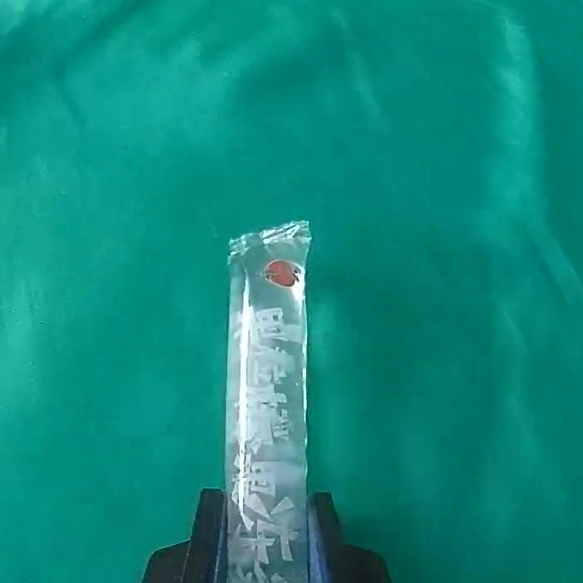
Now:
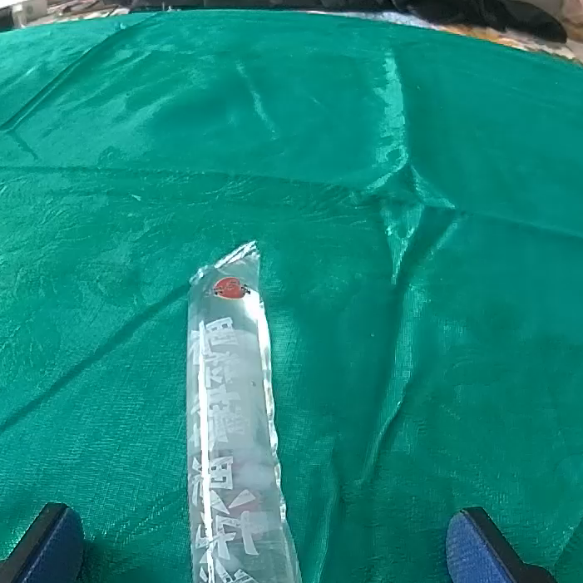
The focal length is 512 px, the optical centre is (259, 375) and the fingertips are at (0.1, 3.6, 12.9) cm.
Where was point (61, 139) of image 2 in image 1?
[117, 102]
